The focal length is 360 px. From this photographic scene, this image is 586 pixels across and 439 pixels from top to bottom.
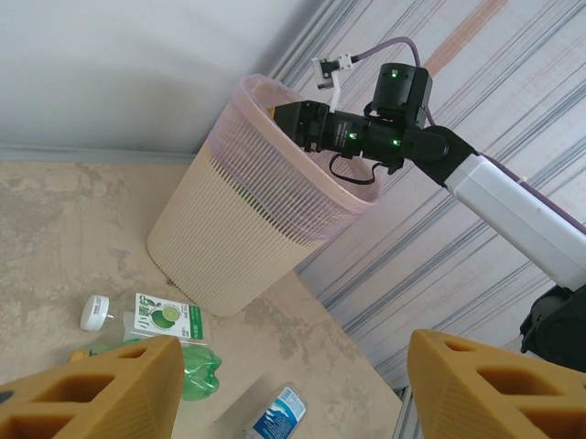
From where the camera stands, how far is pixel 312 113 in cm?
47.8

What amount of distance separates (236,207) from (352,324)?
0.516 m

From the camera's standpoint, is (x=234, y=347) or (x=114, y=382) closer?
(x=114, y=382)

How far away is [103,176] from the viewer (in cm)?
62.0

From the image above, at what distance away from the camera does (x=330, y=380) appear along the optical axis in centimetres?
64.1

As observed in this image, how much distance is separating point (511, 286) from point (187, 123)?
2.619 feet

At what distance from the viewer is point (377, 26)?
75.3 cm

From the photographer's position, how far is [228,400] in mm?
477

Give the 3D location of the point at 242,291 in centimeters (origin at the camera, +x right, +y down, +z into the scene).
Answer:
(-7.1, 11.2, 53.9)

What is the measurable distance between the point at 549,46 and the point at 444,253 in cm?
42.4

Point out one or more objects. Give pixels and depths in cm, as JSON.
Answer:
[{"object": "bin", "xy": [238, 238], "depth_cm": 48.2}]

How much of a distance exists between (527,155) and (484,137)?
0.083m

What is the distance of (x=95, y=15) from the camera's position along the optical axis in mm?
536

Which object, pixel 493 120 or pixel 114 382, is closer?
pixel 114 382

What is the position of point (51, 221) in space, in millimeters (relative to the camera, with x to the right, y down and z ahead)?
(-328, 6, 488)

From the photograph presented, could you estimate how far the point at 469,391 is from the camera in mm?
63

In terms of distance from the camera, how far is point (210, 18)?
67.7 cm

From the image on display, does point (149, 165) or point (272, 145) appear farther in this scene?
point (149, 165)
